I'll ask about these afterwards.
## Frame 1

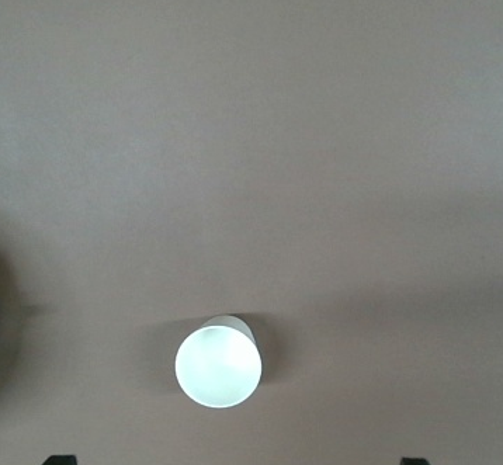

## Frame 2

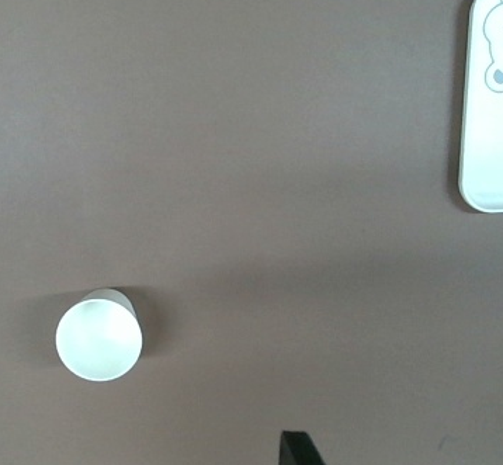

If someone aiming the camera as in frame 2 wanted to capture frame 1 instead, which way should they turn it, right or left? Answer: left
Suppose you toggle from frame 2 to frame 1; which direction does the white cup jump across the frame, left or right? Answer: right
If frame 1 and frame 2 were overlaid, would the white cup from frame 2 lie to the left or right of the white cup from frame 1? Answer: left
